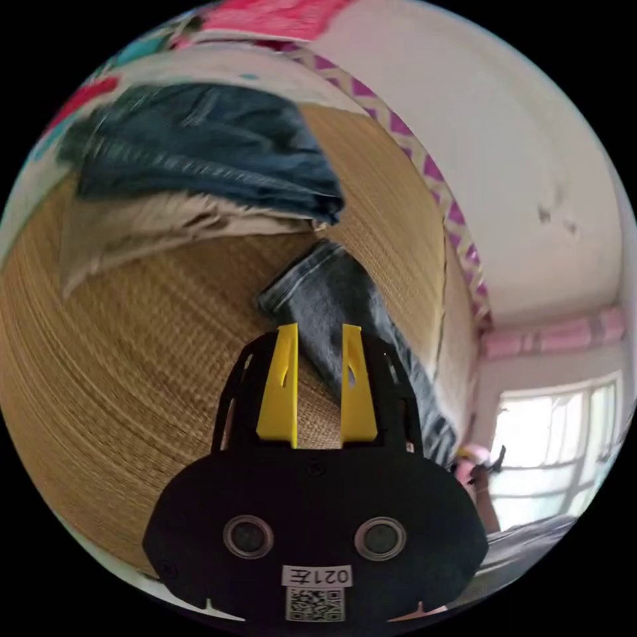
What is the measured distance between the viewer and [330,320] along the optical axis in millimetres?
335

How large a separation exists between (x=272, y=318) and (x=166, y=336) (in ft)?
0.500

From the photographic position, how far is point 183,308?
0.206 metres

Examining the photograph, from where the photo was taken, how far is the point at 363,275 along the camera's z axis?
0.389 meters

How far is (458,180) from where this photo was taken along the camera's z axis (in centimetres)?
107.7

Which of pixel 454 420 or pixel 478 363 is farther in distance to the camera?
pixel 478 363

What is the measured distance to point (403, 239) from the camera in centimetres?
65.0

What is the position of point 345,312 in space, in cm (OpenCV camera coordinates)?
(4.8, -2.4, 35.6)

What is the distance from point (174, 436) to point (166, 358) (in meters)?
0.101

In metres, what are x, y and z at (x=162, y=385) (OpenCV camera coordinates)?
(-0.195, 0.075, 0.174)

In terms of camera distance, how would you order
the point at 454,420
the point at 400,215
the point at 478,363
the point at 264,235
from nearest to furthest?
1. the point at 264,235
2. the point at 400,215
3. the point at 454,420
4. the point at 478,363

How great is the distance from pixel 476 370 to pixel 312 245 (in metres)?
2.423

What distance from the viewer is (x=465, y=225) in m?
1.357

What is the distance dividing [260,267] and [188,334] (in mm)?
149

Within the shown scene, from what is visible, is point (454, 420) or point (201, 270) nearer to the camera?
point (201, 270)

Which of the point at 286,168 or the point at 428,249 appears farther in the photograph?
the point at 428,249

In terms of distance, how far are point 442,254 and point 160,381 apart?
145.2 centimetres

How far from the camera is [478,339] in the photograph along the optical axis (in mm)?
1947

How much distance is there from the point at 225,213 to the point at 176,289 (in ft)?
0.418

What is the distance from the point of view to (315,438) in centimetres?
29.5

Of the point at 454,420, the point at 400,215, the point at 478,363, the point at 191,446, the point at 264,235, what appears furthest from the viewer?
the point at 478,363

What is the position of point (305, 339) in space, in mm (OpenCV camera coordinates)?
(-23, 23, 298)

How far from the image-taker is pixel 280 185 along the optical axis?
0.230 m
